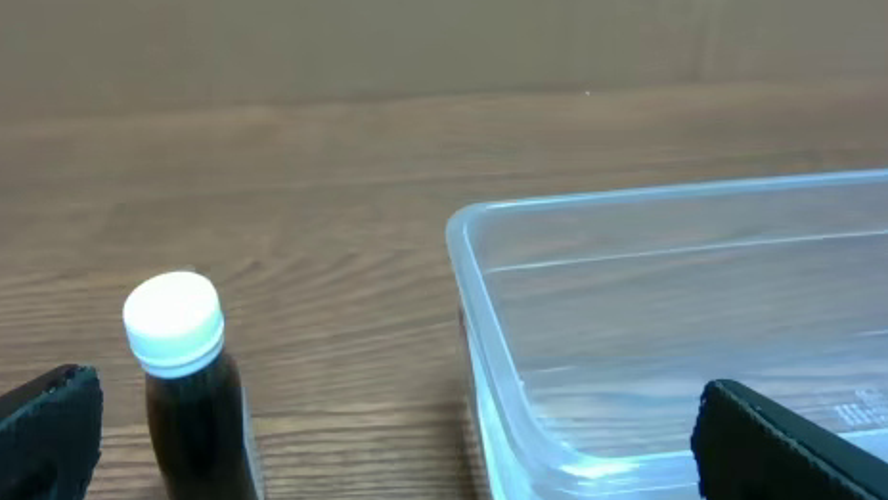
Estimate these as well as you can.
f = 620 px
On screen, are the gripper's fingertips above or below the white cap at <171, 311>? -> In the picture, the gripper's fingertips are below the white cap at <171, 311>.
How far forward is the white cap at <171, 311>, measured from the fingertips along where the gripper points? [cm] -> About 9.0 centimeters along the axis.
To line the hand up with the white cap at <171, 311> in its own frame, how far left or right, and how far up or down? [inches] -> It's 2.8 inches left and 2.1 inches down in the gripper's frame.
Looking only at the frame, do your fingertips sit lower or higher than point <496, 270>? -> In the frame, the fingertips appear lower than point <496, 270>.
